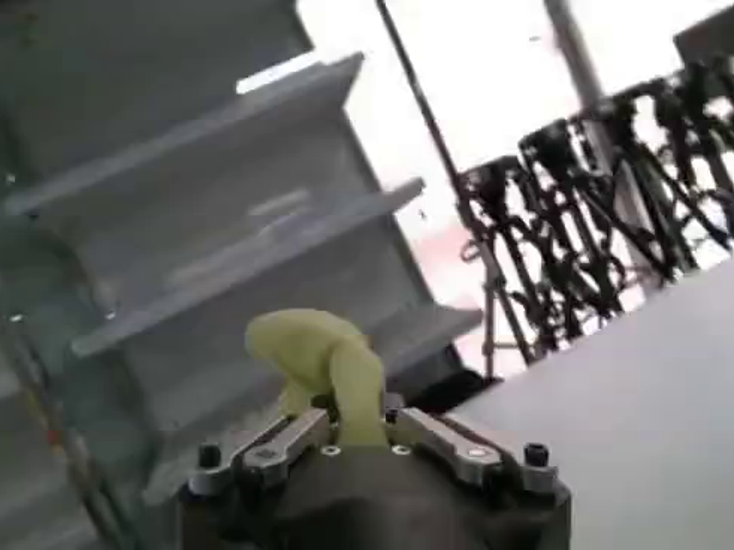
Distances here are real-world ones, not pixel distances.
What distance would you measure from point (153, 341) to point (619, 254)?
1595 mm

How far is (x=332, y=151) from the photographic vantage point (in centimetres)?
156.4

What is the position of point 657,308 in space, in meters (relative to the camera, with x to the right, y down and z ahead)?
(0.406, 0.048, 0.724)

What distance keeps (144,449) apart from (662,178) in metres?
1.746

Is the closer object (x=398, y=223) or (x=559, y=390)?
(x=559, y=390)

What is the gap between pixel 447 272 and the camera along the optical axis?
1.696 metres

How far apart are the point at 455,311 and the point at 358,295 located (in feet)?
1.102

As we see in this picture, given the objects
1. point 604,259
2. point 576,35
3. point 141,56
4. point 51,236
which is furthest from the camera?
point 576,35

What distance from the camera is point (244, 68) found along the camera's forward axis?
4.936 ft

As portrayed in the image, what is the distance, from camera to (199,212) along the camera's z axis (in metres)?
1.440

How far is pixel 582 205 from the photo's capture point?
164.8 cm

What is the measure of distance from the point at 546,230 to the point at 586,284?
8.20 inches

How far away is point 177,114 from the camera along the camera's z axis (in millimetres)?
1452

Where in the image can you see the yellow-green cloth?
(325, 362)

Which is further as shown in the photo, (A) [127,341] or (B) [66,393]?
(A) [127,341]

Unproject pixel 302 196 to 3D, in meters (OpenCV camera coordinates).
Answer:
(-0.203, -0.244, 1.532)

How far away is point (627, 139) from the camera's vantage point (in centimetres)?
163.3

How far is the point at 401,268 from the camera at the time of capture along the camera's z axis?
1.589 m
